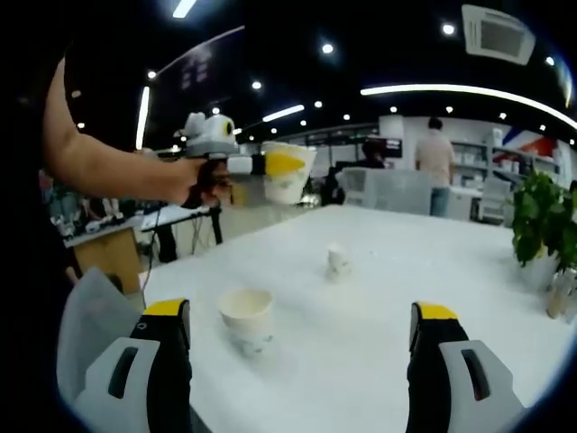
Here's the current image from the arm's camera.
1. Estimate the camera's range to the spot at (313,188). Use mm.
Approximately 5735 mm.
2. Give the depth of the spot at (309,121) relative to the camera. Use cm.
About 543.4 cm from the camera.
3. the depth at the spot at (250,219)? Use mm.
It's roughly 4204 mm from the lens.
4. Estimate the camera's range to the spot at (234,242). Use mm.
About 727 mm.
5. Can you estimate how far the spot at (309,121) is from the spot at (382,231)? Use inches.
Close to 221.7 in.
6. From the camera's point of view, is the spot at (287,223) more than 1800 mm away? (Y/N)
N.
